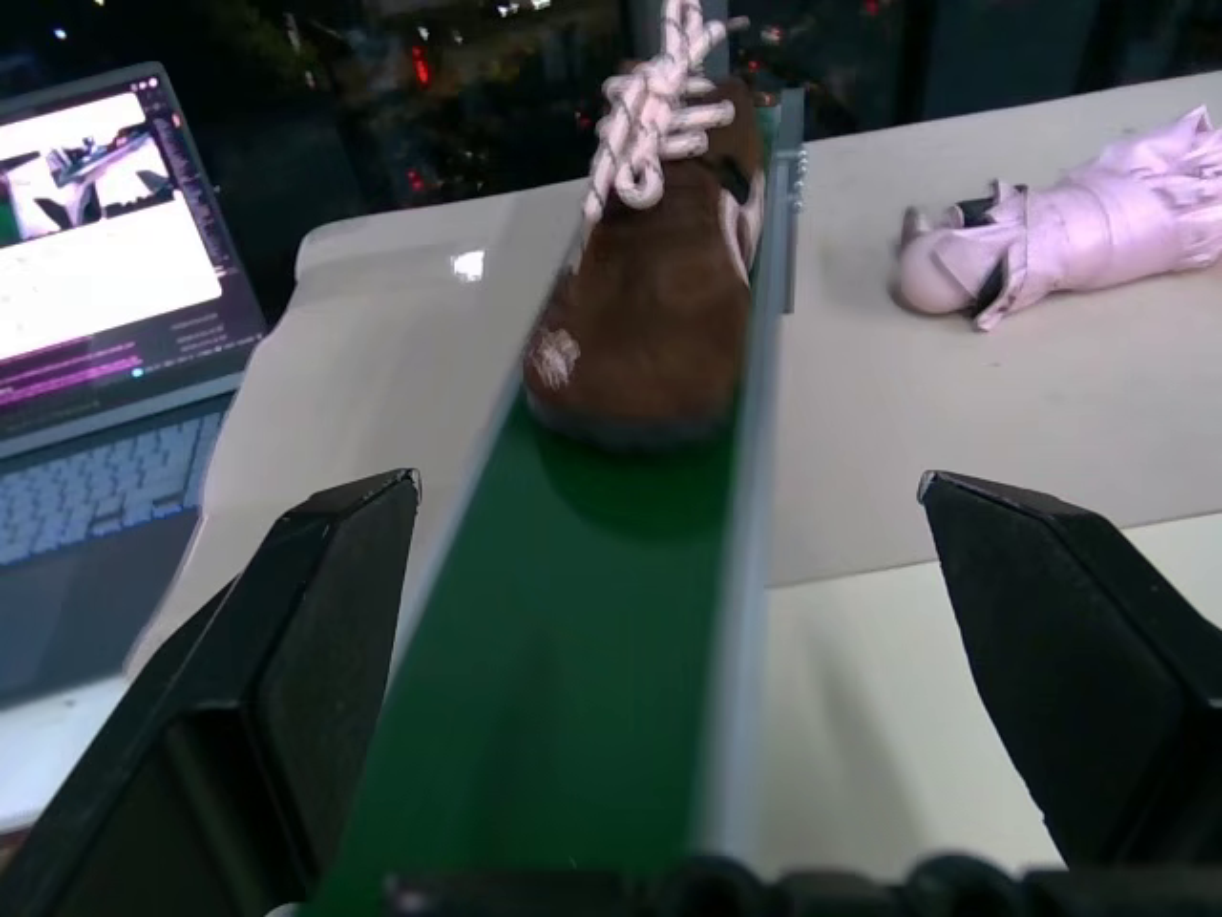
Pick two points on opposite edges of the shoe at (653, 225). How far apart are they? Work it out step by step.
True size ≈ 5.5 cm
Endpoints: (585, 205), (753, 256)
Apparent size = √((753 − 585)² + (256 − 205)²) = 176 px
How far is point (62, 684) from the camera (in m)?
0.353
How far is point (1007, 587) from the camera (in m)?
0.083
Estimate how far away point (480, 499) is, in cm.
20.8
